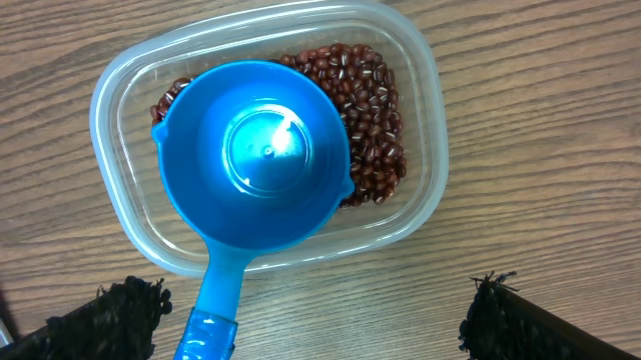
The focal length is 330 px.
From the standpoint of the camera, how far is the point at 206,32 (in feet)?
0.45

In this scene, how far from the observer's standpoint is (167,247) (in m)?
0.16

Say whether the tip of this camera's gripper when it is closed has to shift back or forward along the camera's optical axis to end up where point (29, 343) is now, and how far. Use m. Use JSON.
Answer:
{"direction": "back", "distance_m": 0.038}

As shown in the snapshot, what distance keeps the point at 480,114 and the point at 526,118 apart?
0.106 ft

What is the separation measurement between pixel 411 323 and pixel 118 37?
0.29 metres

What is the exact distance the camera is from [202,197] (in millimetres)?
162

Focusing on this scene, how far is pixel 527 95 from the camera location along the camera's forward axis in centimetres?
21.5

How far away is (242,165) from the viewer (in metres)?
0.18

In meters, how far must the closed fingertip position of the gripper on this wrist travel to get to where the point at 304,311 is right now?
0.17

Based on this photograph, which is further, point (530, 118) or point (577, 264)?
point (577, 264)

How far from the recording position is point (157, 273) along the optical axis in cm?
24.0

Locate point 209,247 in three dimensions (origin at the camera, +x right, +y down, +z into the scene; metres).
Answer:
(-0.050, 0.032, 0.150)

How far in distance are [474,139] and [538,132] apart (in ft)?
0.15

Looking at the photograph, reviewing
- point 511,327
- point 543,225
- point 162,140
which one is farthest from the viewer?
point 543,225

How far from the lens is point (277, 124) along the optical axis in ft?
0.59

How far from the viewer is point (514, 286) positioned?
0.25 metres

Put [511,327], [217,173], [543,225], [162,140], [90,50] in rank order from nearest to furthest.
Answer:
[511,327], [162,140], [217,173], [90,50], [543,225]

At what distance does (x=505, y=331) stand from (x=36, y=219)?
288 mm

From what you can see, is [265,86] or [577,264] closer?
[265,86]

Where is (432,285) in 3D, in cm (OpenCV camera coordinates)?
(8.7, 8.1, 24.5)

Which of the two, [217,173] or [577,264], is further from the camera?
[577,264]

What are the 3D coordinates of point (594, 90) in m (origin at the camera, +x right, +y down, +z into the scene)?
(0.185, -0.059, 0.215)

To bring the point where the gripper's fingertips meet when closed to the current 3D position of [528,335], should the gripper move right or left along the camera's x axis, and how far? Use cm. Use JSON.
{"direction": "right", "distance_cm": 4.7}

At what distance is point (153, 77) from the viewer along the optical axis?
0.495 ft

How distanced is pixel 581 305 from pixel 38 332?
12.92 inches

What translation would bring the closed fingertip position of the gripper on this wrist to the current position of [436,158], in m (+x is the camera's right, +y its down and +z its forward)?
(0.055, -0.044, 0.054)

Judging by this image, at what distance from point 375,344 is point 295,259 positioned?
0.14 meters
